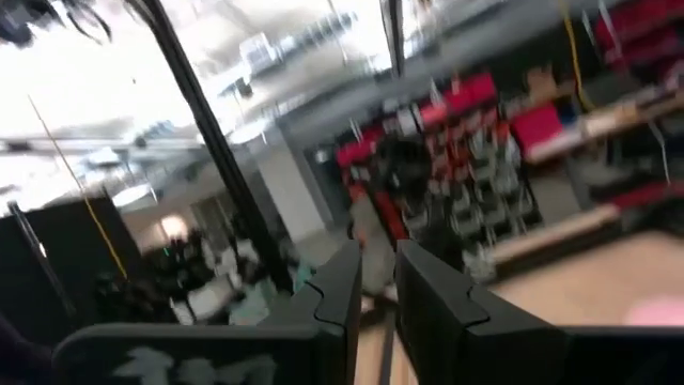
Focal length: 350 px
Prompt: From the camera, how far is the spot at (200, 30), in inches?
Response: 130.3 inches.

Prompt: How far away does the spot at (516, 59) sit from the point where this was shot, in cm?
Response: 464.5 centimetres.

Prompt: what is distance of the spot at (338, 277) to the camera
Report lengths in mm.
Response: 77 millimetres.

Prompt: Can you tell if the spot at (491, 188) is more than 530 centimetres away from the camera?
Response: No.

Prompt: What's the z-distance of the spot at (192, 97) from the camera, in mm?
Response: 740 millimetres.

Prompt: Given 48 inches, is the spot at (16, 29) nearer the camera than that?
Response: No.

